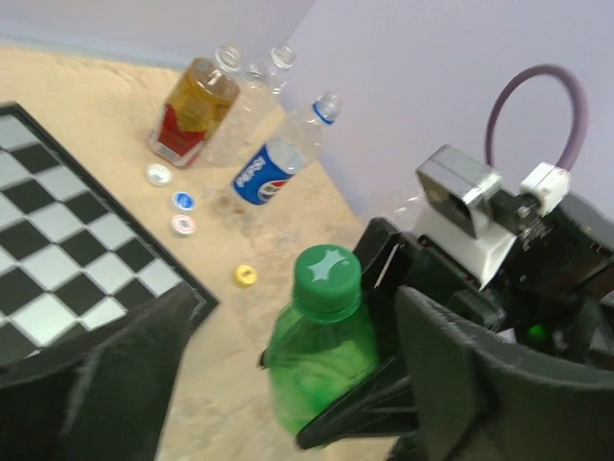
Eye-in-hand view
<question>Straight-line distance, pixel column 358, row 370 to pixel column 559, row 131 (centimetres)? Just the number.</question>
<answer>58.4</answer>
<question>Straight-line distance, pixel column 203, row 272 to pixel column 296, row 15 (centimetres)? Just the number.</question>
<answer>58.7</answer>
<question>Straight-line distance, pixel column 507, row 205 to pixel column 195, row 415 (centimetres)? Just the number.</question>
<answer>35.2</answer>
<question>What depth would a depth sensor at the camera report for pixel column 296, row 15 (centimetres)? Just the number.</question>
<answer>76.6</answer>
